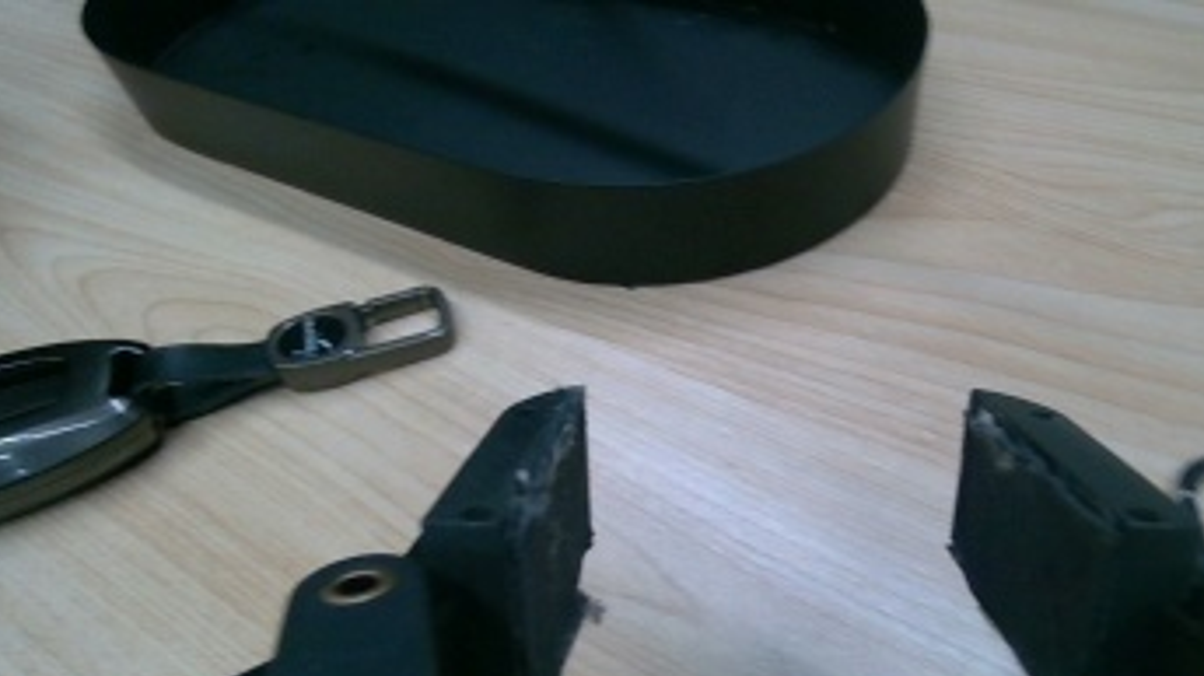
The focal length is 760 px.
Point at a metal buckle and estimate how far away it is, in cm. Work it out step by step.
Position in the image: (323, 355)
Edges: (273, 364), (446, 310)
Apparent size = √((446 − 273)² + (364 − 310)²) = 181 px
True size ≈ 4.1 cm
Depth = focal length × true size ÷ apparent size = 760 × 4.1 ÷ 181 = 17.2 cm
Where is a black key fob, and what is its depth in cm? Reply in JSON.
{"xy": [61, 425], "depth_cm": 16.0}
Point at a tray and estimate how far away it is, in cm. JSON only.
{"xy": [628, 141], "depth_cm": 23.4}
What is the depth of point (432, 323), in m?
0.191
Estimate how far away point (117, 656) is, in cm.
14.0
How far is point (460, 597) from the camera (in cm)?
7.2
